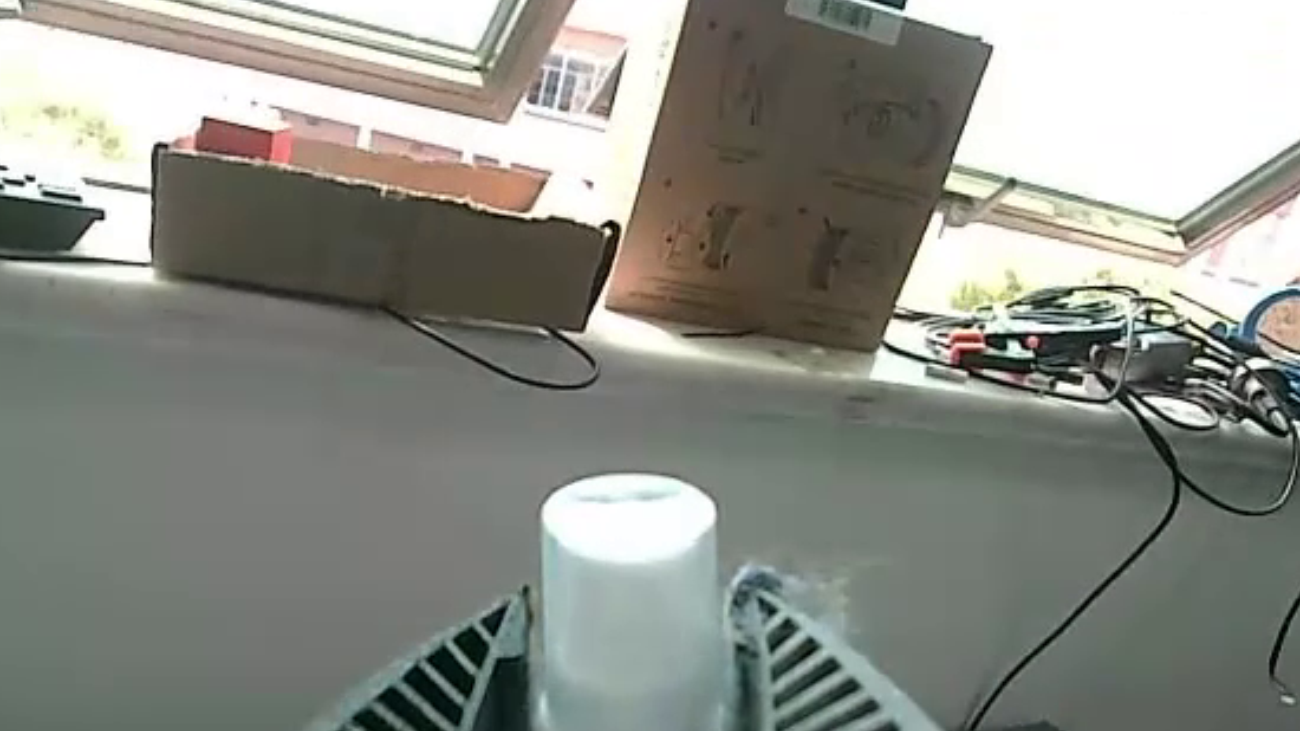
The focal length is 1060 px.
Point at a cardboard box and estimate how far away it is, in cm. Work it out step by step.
Pixel: (244, 223)
Opposite edges: (154, 208), (601, 281)
Apparent size = √((601 − 154)² + (281 − 208)²) = 453 px
True size ≈ 17.8 cm
Depth = focal length × true size ÷ apparent size = 1060 × 17.8 ÷ 453 = 41.7 cm
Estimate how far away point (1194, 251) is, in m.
1.29
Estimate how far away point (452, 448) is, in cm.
52.5
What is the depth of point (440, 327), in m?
0.45
